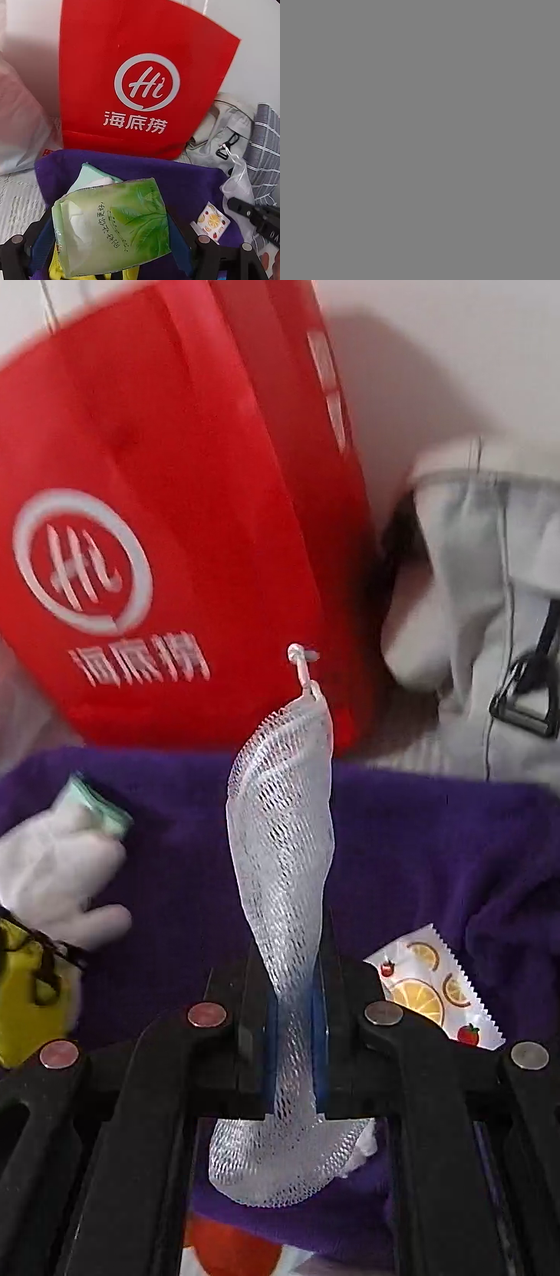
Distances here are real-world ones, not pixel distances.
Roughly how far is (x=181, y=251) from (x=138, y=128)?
7.84 inches

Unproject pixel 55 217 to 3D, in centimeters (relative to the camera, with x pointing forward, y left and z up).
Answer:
(7.7, 4.8, -4.5)

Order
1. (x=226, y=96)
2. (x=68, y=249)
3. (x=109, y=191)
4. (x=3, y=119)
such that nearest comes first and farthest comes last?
1. (x=68, y=249)
2. (x=109, y=191)
3. (x=3, y=119)
4. (x=226, y=96)

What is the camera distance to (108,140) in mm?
262

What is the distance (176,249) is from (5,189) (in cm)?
25.4

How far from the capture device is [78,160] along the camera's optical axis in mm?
232

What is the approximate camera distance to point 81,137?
25.4 centimetres

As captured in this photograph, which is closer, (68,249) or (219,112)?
(68,249)

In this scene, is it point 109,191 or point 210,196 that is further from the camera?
point 210,196

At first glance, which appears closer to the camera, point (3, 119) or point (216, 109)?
point (3, 119)

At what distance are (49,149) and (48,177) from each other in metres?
0.083

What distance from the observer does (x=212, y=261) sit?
0.054m

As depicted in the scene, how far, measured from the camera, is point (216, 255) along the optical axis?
0.188 ft

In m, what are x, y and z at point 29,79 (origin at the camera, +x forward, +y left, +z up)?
(0.250, 0.207, 0.130)

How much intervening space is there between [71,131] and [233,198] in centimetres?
26.3

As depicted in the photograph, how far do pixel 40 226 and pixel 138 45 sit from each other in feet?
0.629

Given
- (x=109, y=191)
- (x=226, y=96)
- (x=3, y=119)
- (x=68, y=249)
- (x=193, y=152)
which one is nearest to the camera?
(x=68, y=249)

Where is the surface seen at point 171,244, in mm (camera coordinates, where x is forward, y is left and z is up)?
(84, -22, -63)

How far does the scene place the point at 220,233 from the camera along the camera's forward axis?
23.8 centimetres

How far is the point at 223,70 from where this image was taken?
0.197 meters

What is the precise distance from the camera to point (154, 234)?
0.086 meters

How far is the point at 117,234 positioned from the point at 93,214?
0.060 ft

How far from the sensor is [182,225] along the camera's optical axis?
8.4 cm
